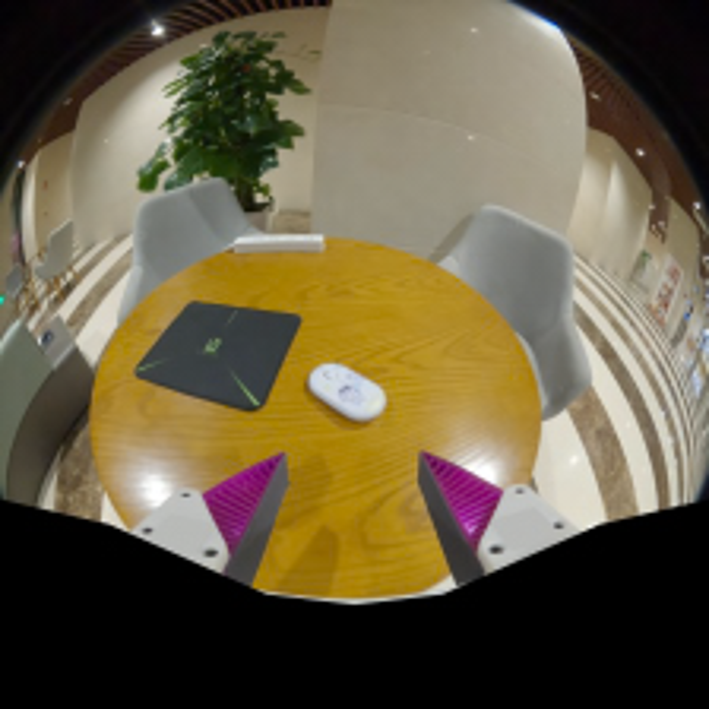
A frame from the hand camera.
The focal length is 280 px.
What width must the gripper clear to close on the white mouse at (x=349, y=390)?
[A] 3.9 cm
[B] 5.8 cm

[B] 5.8 cm

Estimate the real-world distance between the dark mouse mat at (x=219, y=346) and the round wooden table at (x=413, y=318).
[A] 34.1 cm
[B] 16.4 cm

[A] 34.1 cm

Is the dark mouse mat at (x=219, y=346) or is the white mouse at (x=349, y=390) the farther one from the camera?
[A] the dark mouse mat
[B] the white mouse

[A] the dark mouse mat

